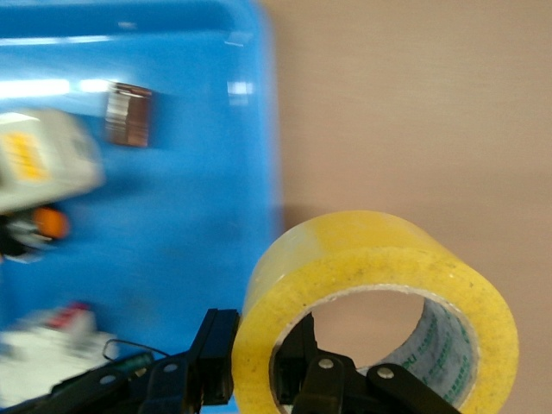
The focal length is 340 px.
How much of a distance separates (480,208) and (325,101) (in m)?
0.160

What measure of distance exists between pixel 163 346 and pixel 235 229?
0.428 ft

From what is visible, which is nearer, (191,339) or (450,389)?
(450,389)

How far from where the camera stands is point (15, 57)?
0.806ft

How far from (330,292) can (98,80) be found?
24.6 centimetres

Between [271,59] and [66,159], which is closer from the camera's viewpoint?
[66,159]

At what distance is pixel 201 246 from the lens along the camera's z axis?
282 mm

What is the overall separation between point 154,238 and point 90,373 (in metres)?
0.191

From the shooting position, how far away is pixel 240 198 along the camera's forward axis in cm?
27.3

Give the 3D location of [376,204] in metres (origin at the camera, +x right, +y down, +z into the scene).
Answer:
(0.082, -0.005, 0.279)

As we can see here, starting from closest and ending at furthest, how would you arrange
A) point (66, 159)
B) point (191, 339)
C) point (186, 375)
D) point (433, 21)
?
point (186, 375) → point (66, 159) → point (433, 21) → point (191, 339)

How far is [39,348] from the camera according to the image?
25.8 centimetres

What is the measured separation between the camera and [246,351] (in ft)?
0.354

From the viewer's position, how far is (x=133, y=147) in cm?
26.2

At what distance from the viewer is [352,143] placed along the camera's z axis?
0.267 m

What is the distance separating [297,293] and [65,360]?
0.253 m

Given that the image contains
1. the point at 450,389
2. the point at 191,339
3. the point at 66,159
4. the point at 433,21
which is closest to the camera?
the point at 450,389

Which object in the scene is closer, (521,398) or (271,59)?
(271,59)

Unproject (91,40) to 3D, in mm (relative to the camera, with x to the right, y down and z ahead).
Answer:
(-138, -126, 244)

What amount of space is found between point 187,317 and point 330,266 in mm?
234

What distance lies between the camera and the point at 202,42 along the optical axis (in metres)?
0.246

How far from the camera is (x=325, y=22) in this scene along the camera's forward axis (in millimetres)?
247

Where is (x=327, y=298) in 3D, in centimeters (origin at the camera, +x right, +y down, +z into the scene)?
(1.5, 2.7, 10.3)
